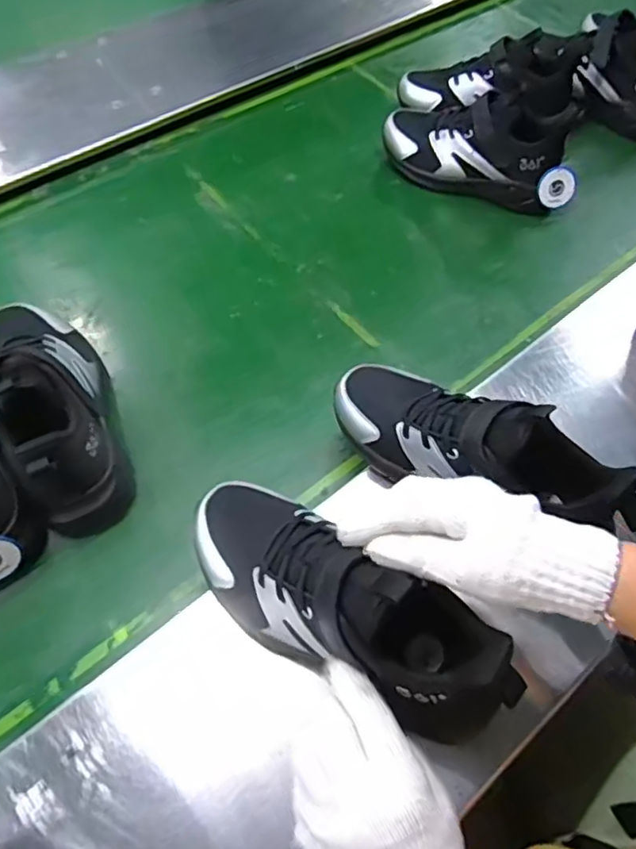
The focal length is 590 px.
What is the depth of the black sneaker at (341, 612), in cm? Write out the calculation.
Opposite edges: (195, 523), (513, 706)
Real size parallel to the image plane ≈ 24.4 cm
Size in the image = √((513 - 195)² + (706 - 523)²) = 367 px
Depth = focal length · real size / size in the image = 590 · 24.4 / 367 = 39.2 cm
